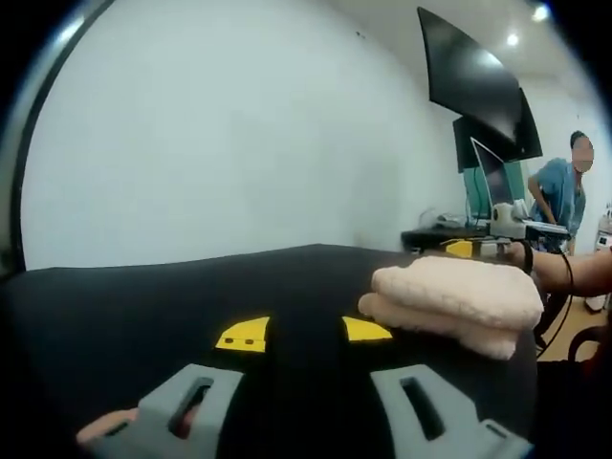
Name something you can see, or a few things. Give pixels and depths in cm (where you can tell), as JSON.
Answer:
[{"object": "black table", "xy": [143, 295], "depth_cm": 22.1}, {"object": "person", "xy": [558, 196]}, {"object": "pale peach towel", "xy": [454, 304]}]

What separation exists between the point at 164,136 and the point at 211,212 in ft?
0.947

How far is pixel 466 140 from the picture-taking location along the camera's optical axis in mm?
802

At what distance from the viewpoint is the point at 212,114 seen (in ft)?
1.708

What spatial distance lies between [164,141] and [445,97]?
795 millimetres

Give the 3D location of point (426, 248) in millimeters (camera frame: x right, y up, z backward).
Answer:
(753, -119, -1166)

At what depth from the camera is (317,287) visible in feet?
1.010

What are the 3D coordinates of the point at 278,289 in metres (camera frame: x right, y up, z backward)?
(-0.049, -0.091, -0.300)

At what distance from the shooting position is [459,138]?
2.822 feet

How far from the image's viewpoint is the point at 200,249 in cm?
53.9

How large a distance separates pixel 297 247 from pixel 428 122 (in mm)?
1924

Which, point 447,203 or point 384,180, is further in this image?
point 447,203

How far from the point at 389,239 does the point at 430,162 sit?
3.417ft

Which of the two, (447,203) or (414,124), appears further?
(447,203)

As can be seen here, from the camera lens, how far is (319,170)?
2.667 ft

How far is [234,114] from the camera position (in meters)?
0.569

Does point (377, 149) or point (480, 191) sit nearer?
point (480, 191)

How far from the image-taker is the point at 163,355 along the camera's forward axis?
0.111 meters
